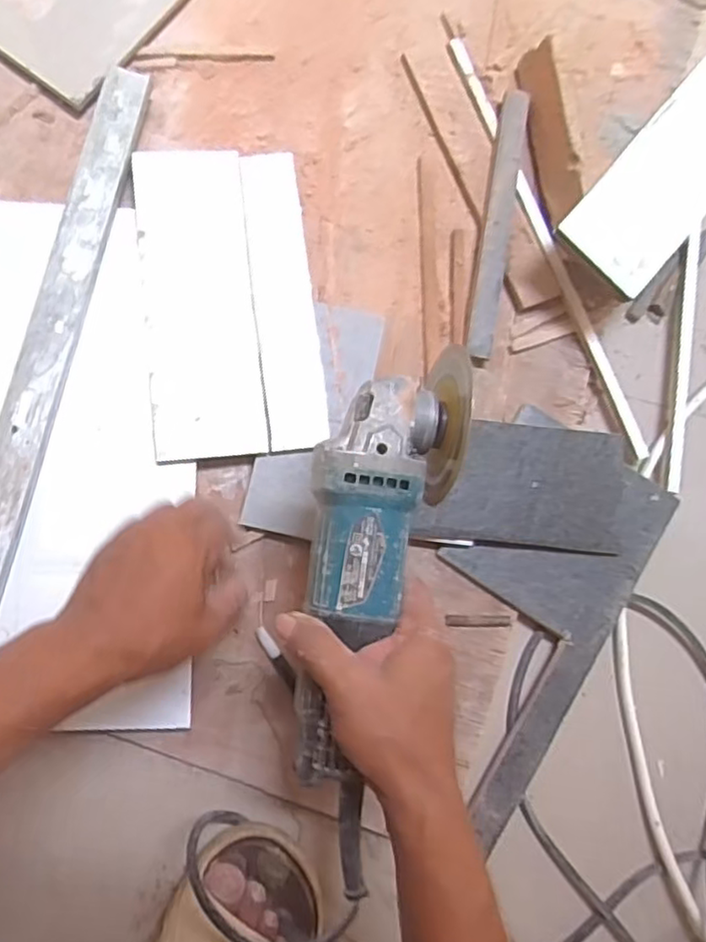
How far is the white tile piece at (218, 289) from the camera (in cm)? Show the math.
Edge pixels: (218, 151), (242, 456)
Real size ≈ 24.0 cm
Apparent size = sqrt((242 - 218)^2 + (456 - 151)^2) = 306 px
Focal length ≈ 670 px
Depth = focal length * real size / apparent size = 670 * 24.0 / 306 = 52.5 cm
